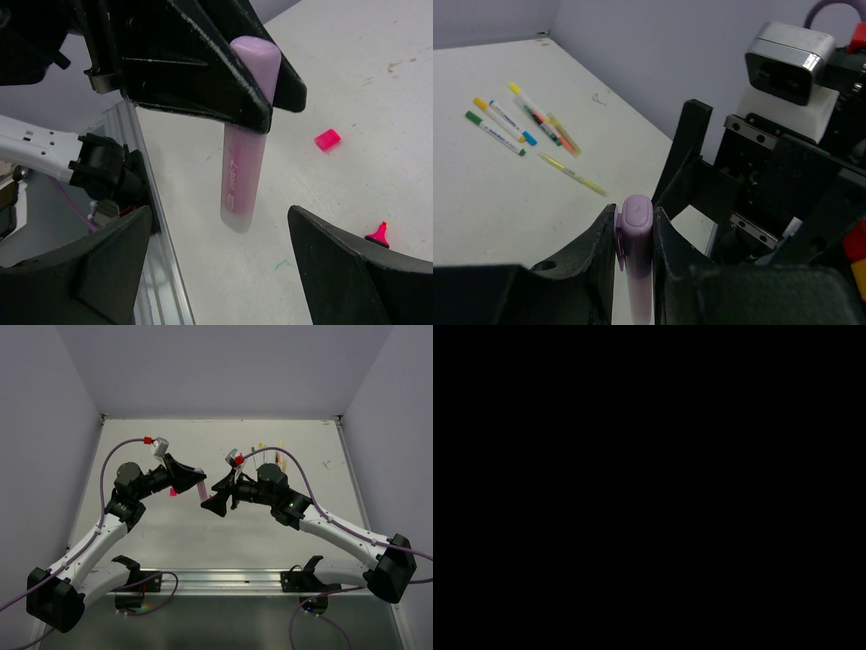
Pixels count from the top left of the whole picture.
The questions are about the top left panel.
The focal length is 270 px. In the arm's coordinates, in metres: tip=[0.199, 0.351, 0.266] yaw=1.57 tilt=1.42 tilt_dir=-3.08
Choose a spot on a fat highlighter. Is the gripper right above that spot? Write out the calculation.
Fat highlighter: pixel (245, 163)
Where the gripper would land: (225, 204)
Error right in the image ≈ 0.020 m
Error up in the image ≈ 0.009 m
Image right, in the arm's axes = (cos(yaw), sin(yaw)) = (cos(1.57), sin(1.57)) = (0.001, 1.000)
Image up, in the arm's axes = (-sin(yaw), cos(yaw)) = (-1.000, 0.001)
Move = error right · image right + error up · image up = 0.020 · (0.001, 1.000) + 0.009 · (-1.000, 0.001) = (-0.009, 0.020) m
Target = tip + move = (0.199, 0.351) + (-0.009, 0.020) = (0.190, 0.371) m
Length of the move = √((-0.009)² + 0.020²) = 0.022 m
Lined up (within 0.02 m)? 0.022 ≥ 0.02, so no
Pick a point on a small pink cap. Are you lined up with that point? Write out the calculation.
Small pink cap: pixel (328, 140)
Where the gripper would land: (225, 204)
Error right in the image ≈ 0.079 m
Error up in the image ≈ 0.181 m
Image right, in the arm's axes = (cos(yaw), sin(yaw)) = (cos(1.57), sin(1.57)) = (0.001, 1.000)
Image up, in the arm's axes = (-sin(yaw), cos(yaw)) = (-1.000, 0.001)
Move = error right · image right + error up · image up = 0.079 · (0.001, 1.000) + 0.181 · (-1.000, 0.001) = (-0.181, 0.079) m
Target = tip + move = (0.199, 0.351) + (-0.181, 0.079) = (0.018, 0.430) m
Length of the move = √((-0.181)² + 0.079²) = 0.197 m
Lined up (within 0.02 m)? 0.197 ≥ 0.02, so no
